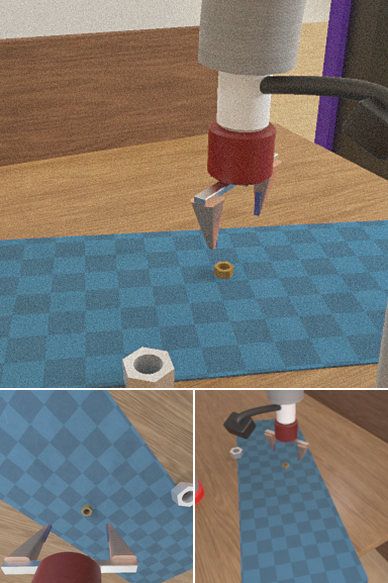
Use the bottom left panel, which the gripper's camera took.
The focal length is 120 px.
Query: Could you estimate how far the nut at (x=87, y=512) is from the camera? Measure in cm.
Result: 20.0 cm
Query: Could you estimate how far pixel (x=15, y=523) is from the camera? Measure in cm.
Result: 21.7 cm
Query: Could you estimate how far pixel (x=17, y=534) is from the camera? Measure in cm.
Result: 22.9 cm
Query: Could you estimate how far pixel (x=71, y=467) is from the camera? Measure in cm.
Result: 16.9 cm
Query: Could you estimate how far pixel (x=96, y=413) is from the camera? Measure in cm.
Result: 14.0 cm
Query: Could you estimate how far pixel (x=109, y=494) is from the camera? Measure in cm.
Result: 18.7 cm
